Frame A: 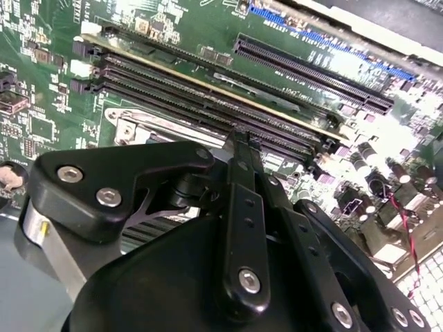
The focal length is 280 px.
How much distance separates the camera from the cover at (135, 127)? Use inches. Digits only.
6.7
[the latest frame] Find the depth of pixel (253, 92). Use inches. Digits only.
5.4
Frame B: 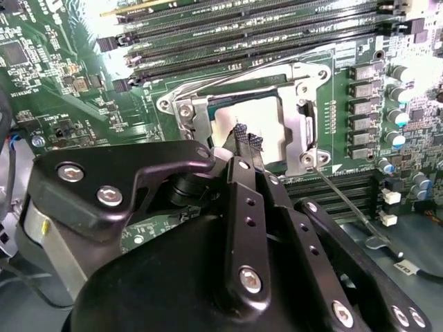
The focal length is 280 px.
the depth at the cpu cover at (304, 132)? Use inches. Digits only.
6.3
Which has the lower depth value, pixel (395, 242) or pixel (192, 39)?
pixel (192, 39)
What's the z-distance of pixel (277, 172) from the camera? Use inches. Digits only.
7.3
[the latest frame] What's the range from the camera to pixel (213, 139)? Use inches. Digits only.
6.7
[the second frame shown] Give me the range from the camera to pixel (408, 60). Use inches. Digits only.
6.0
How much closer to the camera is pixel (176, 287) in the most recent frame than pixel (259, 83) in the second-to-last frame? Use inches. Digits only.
3.6
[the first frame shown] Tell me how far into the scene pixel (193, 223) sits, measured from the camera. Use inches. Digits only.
3.2
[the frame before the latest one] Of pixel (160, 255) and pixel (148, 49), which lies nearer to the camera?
pixel (160, 255)
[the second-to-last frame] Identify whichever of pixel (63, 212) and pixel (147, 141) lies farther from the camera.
pixel (147, 141)
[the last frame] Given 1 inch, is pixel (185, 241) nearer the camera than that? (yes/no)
No.
